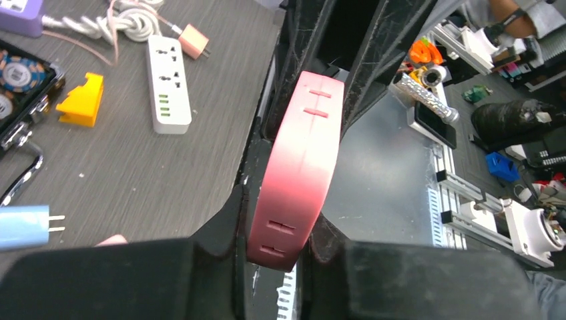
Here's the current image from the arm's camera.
The separation between the fingertips and the charger at (24,220) measures 29.8cm.
Relative to the end effector, the power strip at (165,65) falls on the left.
